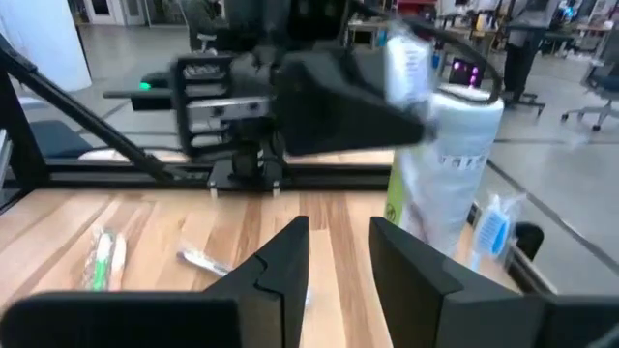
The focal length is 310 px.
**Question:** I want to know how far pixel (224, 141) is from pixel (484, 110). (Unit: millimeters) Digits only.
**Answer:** 270

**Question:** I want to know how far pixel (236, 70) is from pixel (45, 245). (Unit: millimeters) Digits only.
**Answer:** 420

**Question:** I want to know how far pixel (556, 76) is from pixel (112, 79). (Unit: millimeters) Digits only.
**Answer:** 6612

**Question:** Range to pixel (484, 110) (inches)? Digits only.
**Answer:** 12.6

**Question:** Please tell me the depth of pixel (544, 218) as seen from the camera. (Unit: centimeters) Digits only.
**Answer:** 194.5

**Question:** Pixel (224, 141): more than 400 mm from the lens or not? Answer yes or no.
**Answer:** no

